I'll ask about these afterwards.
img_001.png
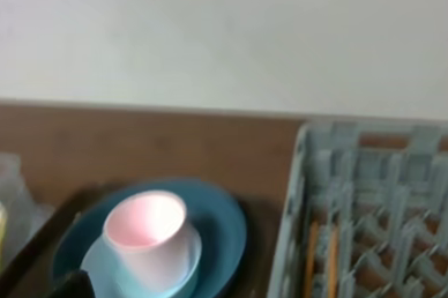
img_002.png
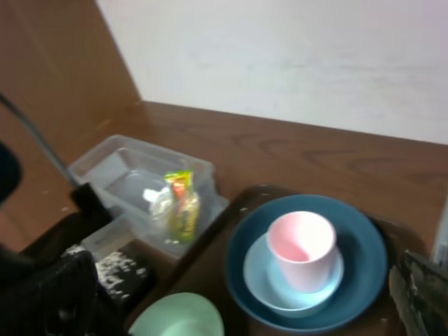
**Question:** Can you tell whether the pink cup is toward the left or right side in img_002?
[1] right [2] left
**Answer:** [1] right

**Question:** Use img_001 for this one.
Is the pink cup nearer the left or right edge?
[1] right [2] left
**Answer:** [2] left

